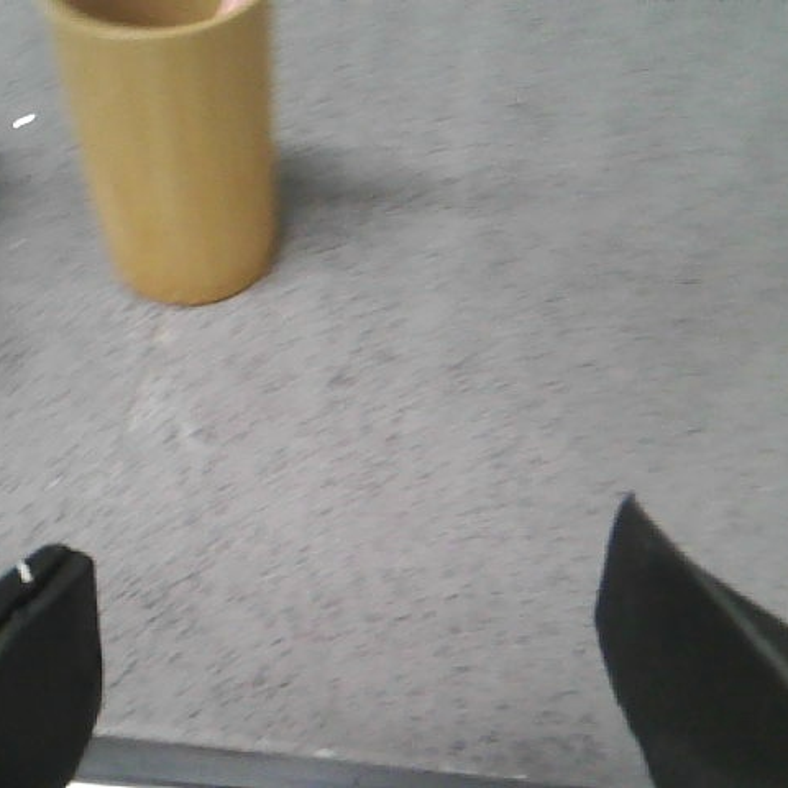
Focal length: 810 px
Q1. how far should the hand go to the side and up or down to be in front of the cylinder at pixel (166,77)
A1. 58mm left / 68mm up

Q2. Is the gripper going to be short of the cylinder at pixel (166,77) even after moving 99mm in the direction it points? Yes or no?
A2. yes

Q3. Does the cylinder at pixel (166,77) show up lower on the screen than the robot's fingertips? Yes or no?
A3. no

